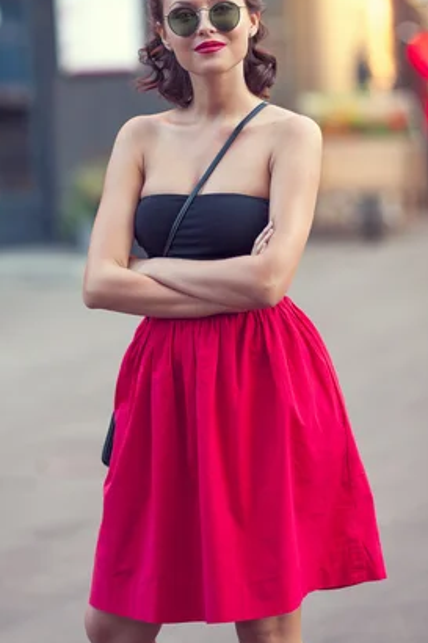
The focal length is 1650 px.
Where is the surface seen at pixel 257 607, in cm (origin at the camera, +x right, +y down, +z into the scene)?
(9, 60, 346)

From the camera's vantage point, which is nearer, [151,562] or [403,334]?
[151,562]

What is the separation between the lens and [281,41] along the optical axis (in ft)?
56.5

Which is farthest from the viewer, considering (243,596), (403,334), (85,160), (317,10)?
(317,10)

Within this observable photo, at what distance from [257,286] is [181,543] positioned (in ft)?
1.88

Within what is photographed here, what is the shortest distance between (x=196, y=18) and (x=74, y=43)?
35.9ft

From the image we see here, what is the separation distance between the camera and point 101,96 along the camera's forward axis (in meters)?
14.2

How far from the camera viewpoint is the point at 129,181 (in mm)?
3660

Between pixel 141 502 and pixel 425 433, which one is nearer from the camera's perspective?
pixel 141 502

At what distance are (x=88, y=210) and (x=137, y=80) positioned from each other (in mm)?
9608

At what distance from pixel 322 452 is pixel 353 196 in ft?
38.2

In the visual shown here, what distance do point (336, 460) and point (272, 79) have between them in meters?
0.88

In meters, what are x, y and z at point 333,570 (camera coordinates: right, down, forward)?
(0.26, 0.54, 3.61)

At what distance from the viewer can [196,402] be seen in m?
3.45

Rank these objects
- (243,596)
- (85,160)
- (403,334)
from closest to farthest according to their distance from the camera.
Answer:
(243,596)
(403,334)
(85,160)

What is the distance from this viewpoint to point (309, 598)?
5.41m

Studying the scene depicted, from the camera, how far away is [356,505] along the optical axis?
362 centimetres

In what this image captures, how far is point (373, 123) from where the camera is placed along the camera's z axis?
15.0 meters

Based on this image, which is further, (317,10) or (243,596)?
(317,10)

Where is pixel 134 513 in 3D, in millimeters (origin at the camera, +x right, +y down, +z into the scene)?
(-172, 412, 3548)

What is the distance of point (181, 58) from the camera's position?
11.7 feet

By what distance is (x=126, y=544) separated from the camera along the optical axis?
3.55 m

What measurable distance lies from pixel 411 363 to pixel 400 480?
2461 mm
